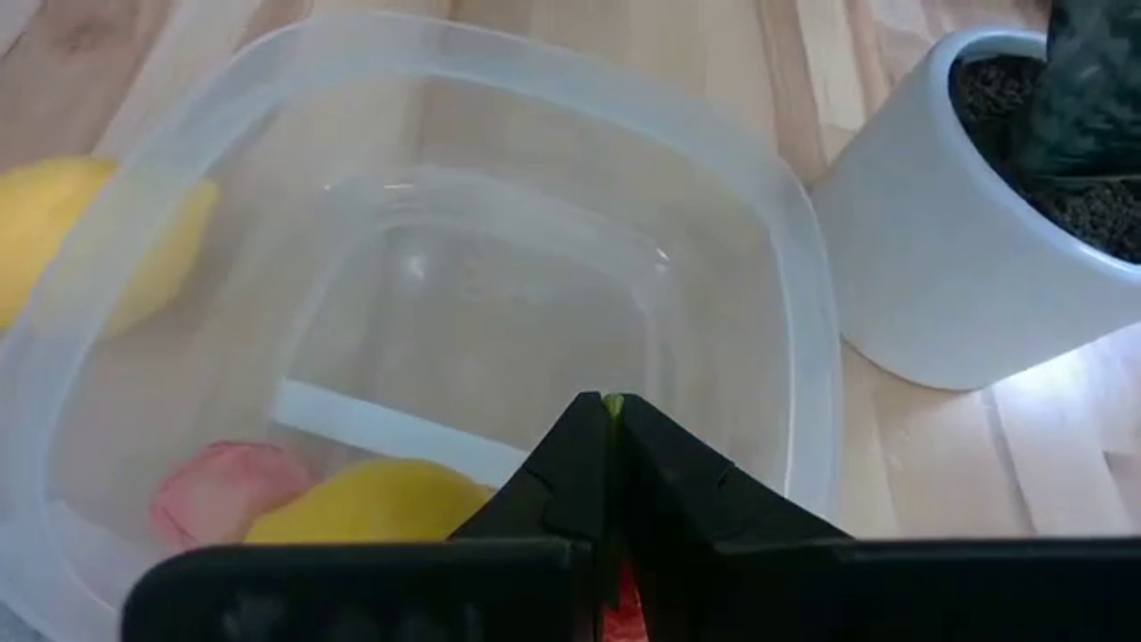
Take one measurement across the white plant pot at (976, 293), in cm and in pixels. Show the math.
Physical size ≈ 9.8 cm
Edges: (900, 82), (1021, 370)
Size in pixels = √((1021 − 900)² + (370 − 82)²) = 312 px
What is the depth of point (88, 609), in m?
0.096
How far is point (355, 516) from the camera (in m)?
0.111
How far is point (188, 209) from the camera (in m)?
0.141
